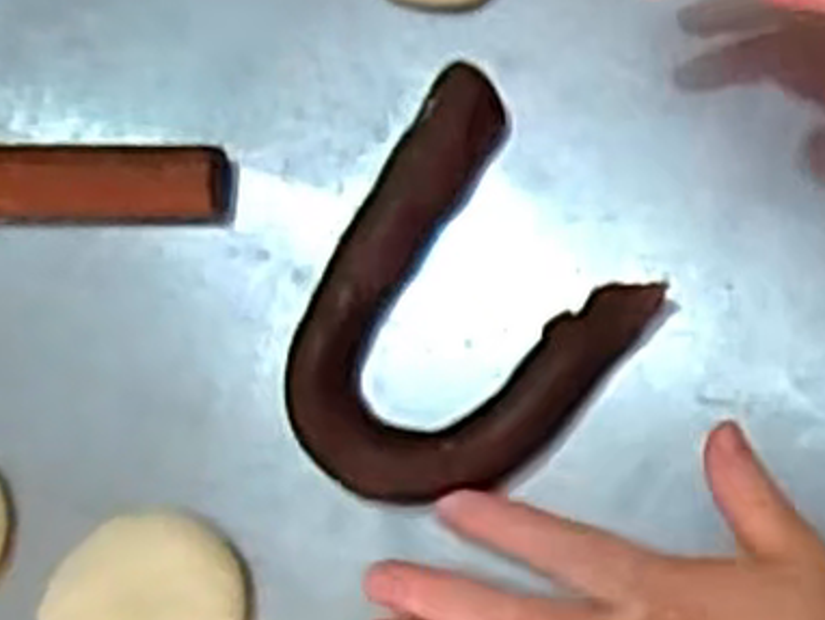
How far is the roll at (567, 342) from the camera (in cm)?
54.9
